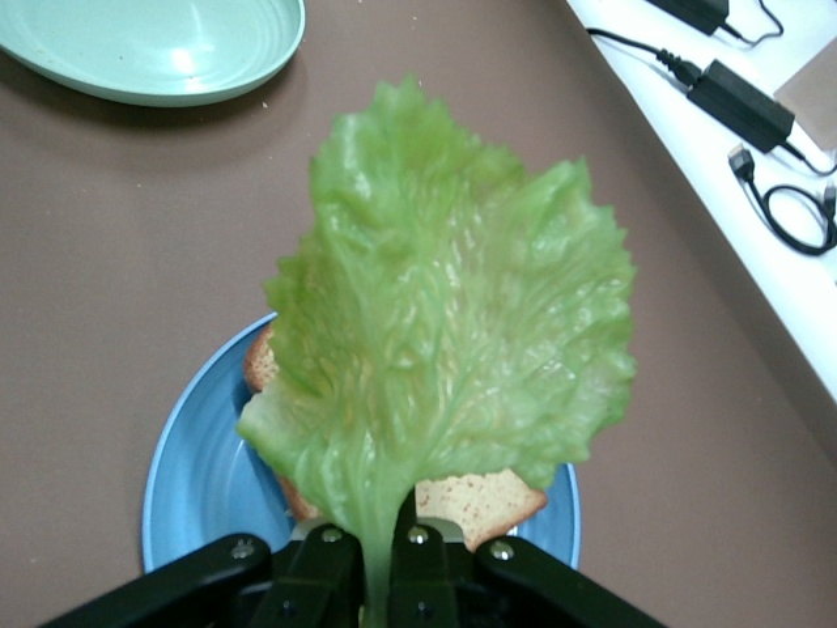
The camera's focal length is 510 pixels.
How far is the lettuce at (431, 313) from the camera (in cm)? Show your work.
Physical size ≈ 11.1 cm
Edges: (259, 453), (590, 184)
Size in pixels = sqrt((590 - 259)^2 + (453 - 184)^2) = 427 px
Depth = focal length * physical size / size in pixels = 510 * 11.1 / 427 = 13.3 cm
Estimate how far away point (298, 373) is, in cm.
13.7
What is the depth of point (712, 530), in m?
0.303
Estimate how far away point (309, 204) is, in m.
0.317
